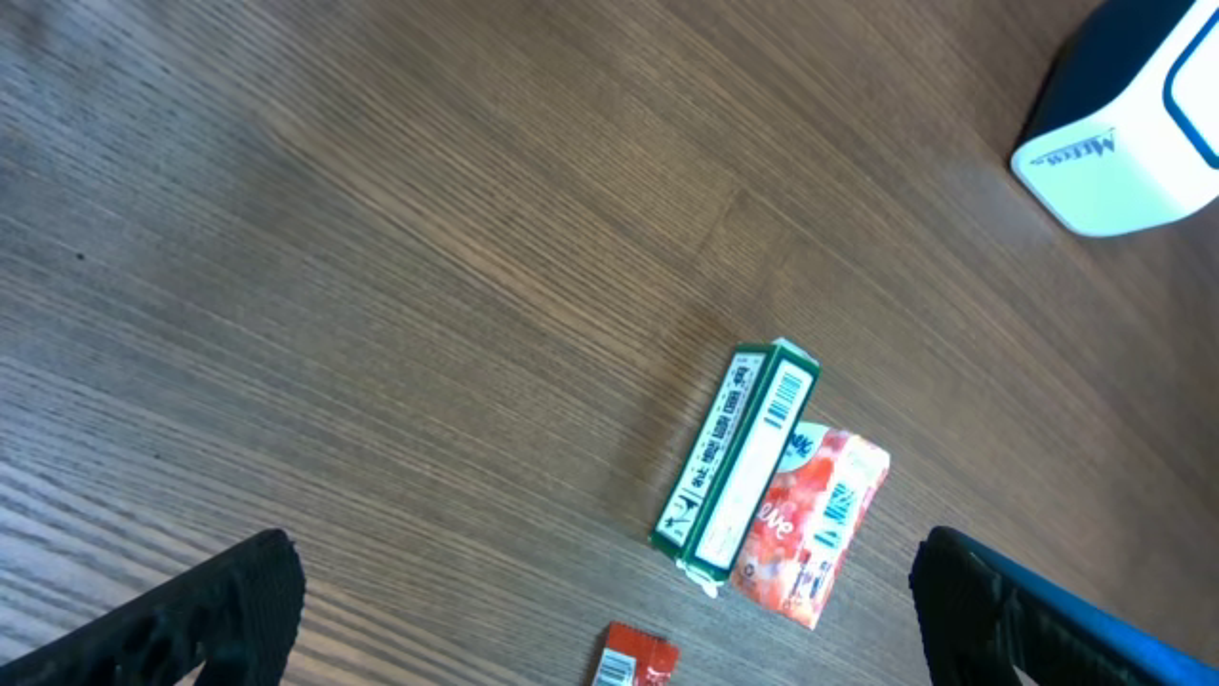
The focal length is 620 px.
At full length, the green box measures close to 3.8 in.
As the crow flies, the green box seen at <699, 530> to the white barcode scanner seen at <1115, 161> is 11.1 in.
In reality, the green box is 1.4 in wide.
